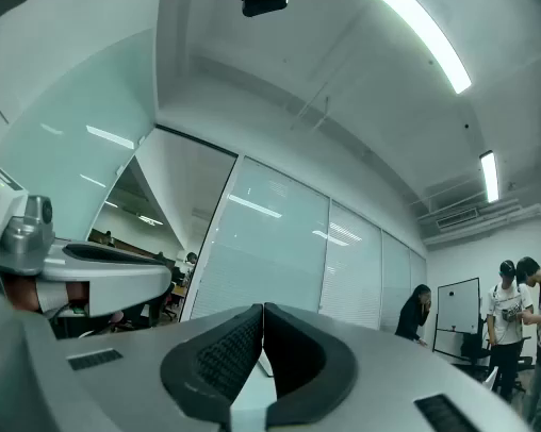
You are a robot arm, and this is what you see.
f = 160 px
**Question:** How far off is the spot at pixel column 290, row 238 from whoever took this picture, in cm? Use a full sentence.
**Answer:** From the lens, the spot at pixel column 290, row 238 is about 139.3 cm away.

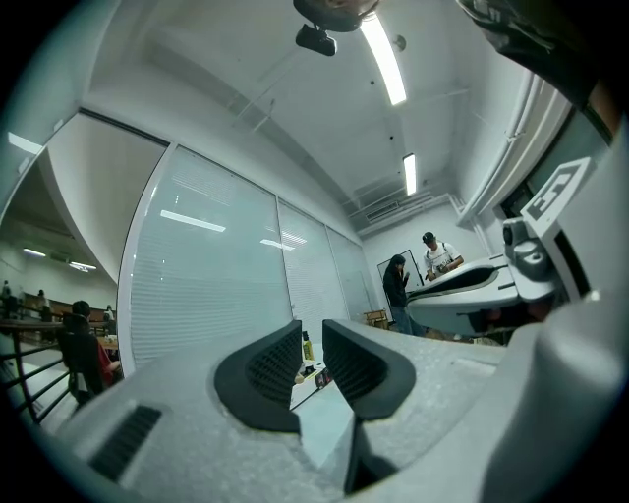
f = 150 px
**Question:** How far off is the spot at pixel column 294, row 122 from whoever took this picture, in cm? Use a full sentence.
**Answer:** From the lens, the spot at pixel column 294, row 122 is about 148.9 cm away.

